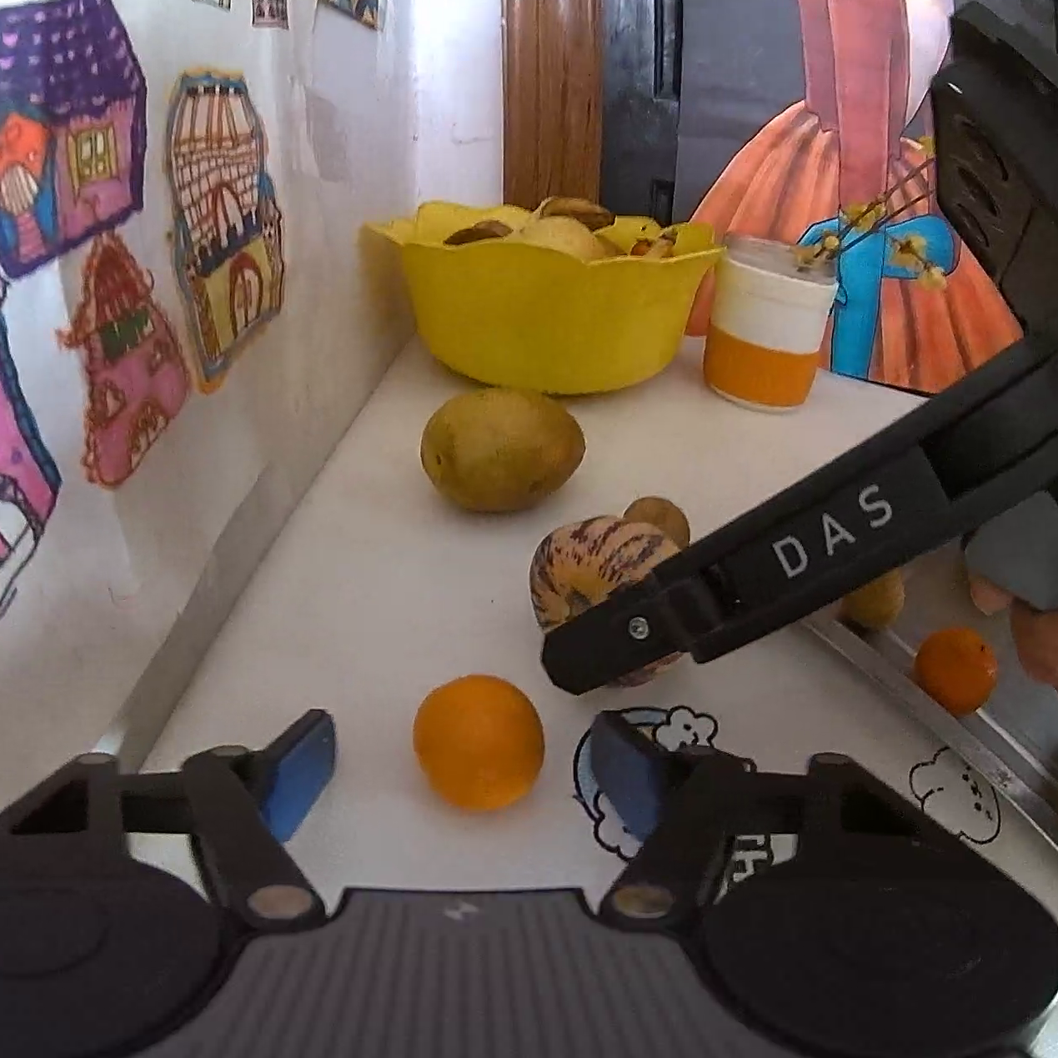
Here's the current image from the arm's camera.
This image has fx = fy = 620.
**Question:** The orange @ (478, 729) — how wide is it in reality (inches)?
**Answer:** 1.2 in.

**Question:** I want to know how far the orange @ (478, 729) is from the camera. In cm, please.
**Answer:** 14.0 cm.

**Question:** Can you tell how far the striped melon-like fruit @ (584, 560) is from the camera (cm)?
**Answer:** 16.5 cm.

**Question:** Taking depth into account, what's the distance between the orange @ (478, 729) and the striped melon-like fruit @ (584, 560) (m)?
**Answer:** 0.055 m.

